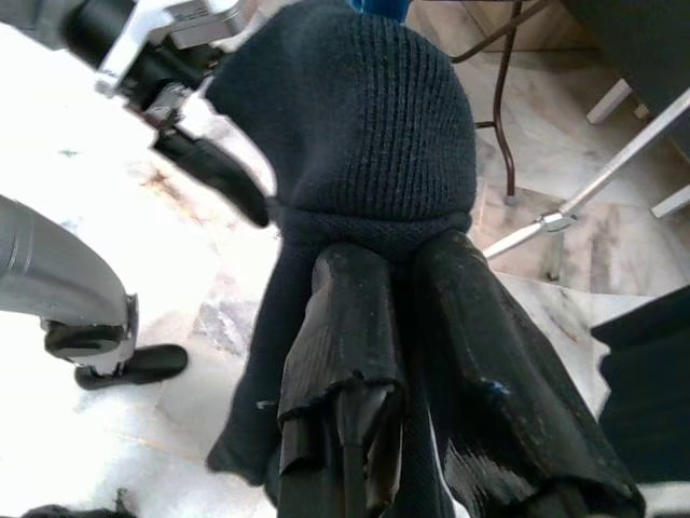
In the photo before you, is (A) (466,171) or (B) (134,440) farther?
(B) (134,440)

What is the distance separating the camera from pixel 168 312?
0.866 metres

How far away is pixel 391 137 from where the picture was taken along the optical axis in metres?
0.083

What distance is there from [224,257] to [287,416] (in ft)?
3.062

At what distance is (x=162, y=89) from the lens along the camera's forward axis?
24.7cm

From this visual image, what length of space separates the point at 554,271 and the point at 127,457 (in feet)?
3.387

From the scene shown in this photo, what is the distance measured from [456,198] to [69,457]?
869mm

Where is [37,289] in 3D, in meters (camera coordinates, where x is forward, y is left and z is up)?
(0.369, 0.265, -0.030)

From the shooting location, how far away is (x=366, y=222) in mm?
84

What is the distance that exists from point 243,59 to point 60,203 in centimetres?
99.4

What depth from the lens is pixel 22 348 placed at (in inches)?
30.61

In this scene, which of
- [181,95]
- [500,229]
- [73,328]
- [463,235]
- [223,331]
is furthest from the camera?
[500,229]

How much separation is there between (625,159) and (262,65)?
772mm

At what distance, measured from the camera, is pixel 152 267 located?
0.901m

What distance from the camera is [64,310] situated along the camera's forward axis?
0.417 meters

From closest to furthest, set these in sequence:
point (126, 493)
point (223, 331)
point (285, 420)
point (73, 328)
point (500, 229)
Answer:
point (285, 420) → point (73, 328) → point (126, 493) → point (223, 331) → point (500, 229)

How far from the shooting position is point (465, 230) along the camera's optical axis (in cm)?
9.3

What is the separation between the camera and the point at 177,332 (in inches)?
33.58

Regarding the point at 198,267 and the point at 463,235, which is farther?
the point at 198,267

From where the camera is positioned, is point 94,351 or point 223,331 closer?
point 94,351

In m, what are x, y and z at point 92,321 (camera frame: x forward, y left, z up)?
(0.464, 0.273, -0.071)

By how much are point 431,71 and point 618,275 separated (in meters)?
1.294

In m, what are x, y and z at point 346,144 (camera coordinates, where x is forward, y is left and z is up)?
(0.085, 0.000, 0.021)
